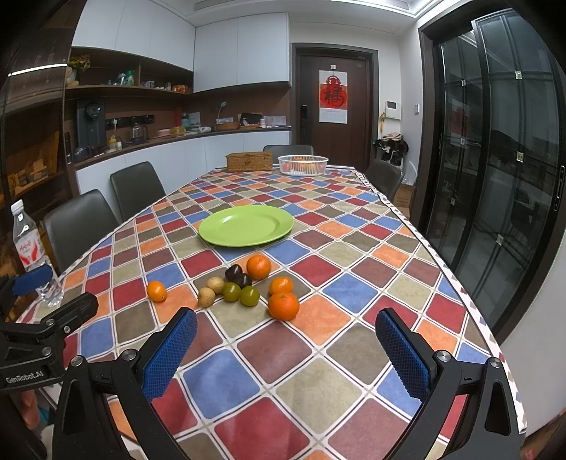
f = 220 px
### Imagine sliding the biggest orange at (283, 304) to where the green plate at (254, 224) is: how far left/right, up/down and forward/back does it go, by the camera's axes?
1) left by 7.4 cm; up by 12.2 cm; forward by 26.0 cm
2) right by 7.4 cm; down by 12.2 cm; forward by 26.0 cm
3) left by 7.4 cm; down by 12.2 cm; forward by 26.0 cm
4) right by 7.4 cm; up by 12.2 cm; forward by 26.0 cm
1) left by 7.4 cm; up by 12.2 cm; forward by 26.0 cm

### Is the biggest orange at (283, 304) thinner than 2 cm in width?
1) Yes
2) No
2) No

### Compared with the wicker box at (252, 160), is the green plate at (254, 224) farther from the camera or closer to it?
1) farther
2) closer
2) closer

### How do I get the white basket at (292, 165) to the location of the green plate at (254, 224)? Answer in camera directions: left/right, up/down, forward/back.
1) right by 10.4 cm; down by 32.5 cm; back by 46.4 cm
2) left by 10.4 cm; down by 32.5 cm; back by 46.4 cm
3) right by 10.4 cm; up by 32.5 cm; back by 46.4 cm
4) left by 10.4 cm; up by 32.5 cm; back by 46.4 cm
2) left by 10.4 cm; down by 32.5 cm; back by 46.4 cm

